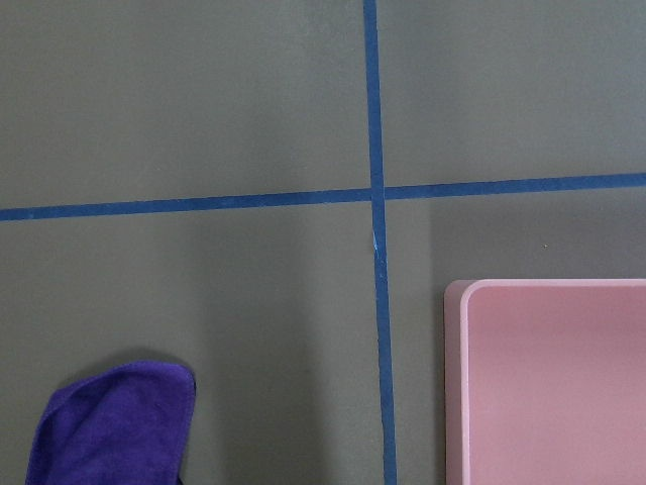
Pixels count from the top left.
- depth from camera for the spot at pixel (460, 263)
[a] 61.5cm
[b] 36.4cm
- [b] 36.4cm
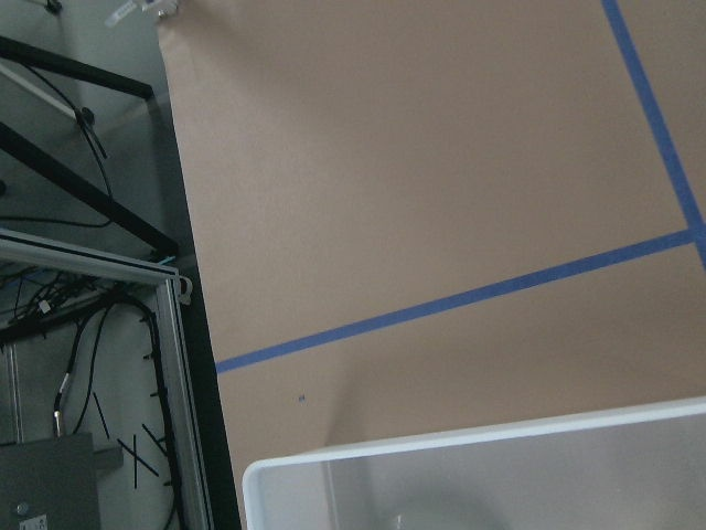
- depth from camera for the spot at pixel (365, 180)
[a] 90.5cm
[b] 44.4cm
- [b] 44.4cm
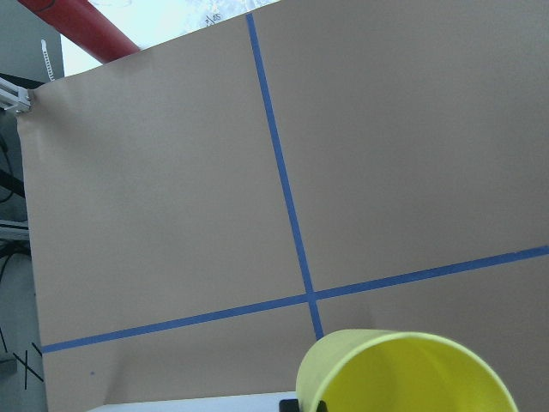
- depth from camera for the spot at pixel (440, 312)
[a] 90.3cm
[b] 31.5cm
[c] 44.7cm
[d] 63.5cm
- [c] 44.7cm
